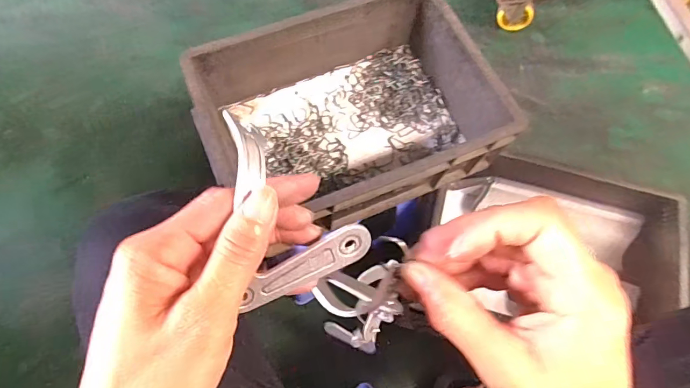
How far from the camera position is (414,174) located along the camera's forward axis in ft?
1.515

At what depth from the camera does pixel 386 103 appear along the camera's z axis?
60.7cm

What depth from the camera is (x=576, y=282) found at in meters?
0.162

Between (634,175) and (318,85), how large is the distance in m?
0.735

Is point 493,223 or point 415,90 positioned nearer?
point 493,223

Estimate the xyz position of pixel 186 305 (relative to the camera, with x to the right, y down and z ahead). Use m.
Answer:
(-0.058, 0.040, 0.153)

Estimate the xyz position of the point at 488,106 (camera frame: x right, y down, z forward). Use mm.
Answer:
(174, -108, 523)

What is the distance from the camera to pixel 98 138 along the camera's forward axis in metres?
0.855

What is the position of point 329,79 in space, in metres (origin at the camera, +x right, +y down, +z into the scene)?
(-0.023, -0.168, 0.614)

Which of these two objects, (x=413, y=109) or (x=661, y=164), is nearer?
(x=413, y=109)

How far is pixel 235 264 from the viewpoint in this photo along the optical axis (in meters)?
0.163

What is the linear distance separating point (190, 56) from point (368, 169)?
265 mm

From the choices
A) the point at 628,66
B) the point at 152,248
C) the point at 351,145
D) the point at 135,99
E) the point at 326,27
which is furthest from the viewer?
the point at 628,66

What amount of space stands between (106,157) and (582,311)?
910 mm

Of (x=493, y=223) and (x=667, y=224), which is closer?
(x=493, y=223)

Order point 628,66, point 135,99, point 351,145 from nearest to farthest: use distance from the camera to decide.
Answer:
point 351,145, point 135,99, point 628,66

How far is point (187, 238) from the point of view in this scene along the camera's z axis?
0.171 m

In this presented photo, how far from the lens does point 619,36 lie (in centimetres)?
102.9

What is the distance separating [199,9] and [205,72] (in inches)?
23.42

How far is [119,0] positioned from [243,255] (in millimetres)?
1072

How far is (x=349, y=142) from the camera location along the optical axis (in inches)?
23.21

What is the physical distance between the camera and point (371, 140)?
0.593 metres

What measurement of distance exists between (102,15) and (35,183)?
1.409 feet
